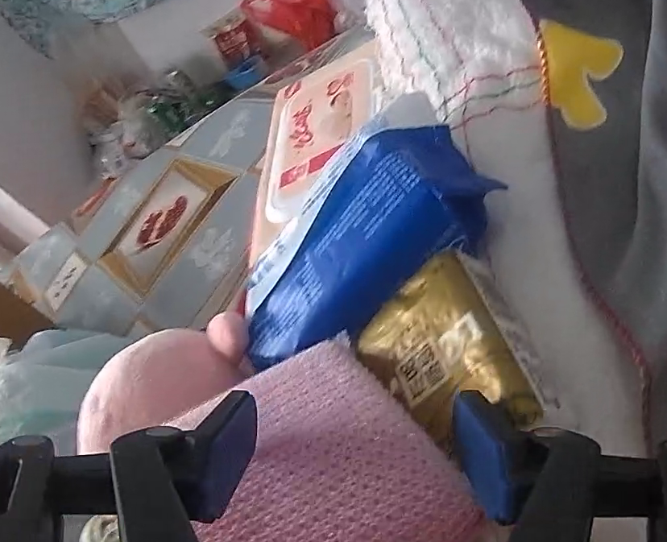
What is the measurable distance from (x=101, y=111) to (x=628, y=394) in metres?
2.092

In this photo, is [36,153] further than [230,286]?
Yes

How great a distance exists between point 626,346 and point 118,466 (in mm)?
154

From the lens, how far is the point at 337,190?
0.767ft

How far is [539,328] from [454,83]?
13.7 centimetres

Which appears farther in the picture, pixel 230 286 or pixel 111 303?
pixel 111 303

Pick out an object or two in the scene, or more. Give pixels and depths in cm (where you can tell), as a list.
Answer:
- pink mesh cushion [335,465]
- gold pack [440,352]: 18.6 cm

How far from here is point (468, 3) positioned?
0.303 metres

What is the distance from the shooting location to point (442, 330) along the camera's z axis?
189mm

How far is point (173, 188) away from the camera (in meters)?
0.559

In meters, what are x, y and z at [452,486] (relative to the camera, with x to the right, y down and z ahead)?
(0.027, 0.050, 0.132)

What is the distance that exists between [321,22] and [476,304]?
1.615m

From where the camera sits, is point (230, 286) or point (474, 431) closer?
point (474, 431)

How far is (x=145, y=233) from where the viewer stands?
0.542 meters

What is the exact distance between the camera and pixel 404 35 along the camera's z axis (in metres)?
0.317

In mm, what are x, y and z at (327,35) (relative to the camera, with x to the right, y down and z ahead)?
(-20, -679, 1645)

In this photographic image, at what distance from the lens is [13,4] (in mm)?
1742

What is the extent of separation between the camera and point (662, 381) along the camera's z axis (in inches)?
6.37
